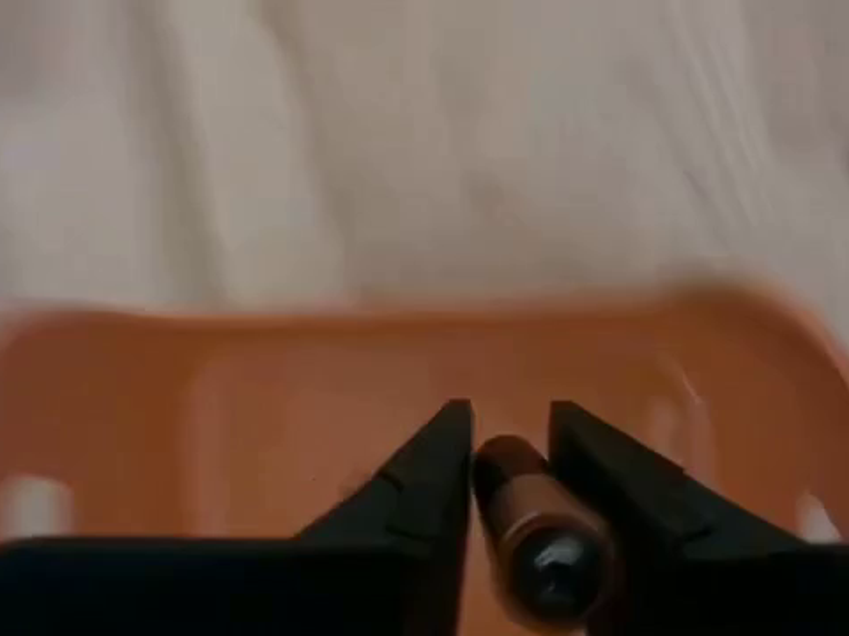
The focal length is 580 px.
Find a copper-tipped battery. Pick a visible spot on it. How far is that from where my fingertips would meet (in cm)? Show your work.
Where the fingertips would meet: at (515, 418), depth ≈ 10.9 cm
Copper-tipped battery: at (549, 536), depth ≈ 7.0 cm
Ahead = object depth - fingertip depth = 7.0 - 10.9 = -3.9 cm
Right of the fingertips ≈ 0.0 cm
Down from the fingertips ≈ 0.8 cm
Total distance = √(ahead² + right² + down²) = √((-3.9)² + 0.0² + 0.8²) = 4.0 cm
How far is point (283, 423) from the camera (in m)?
0.204
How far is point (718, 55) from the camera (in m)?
0.172
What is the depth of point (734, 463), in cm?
17.2
